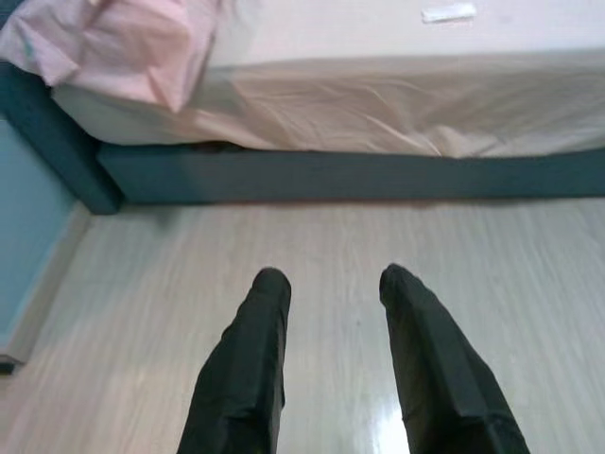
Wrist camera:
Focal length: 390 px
Is the spot at pixel (495, 272) less than 220 cm away from where the picture was taken? Yes or no?
Answer: yes
Work out how far the spot at pixel (542, 125) is from the camera's viewpoint.
Answer: 77.5 cm
the spot at pixel (94, 214) or the spot at pixel (572, 259) nearer to camera
Answer: the spot at pixel (572, 259)
When you look at this picture and think about how far things are from the camera, which would you say is nearer, the spot at pixel (313, 47) or the spot at pixel (130, 264)?
Answer: the spot at pixel (313, 47)
Please estimate how far the spot at pixel (542, 125) lies from the spot at pixel (495, 272).
Answer: 32.9 cm
How far are the spot at pixel (572, 259) and the spot at pixel (181, 383) from each other?
Answer: 90.6 cm
Looking at this photo, what's the depth of the spot at pixel (181, 383)?
Answer: 78.0 cm
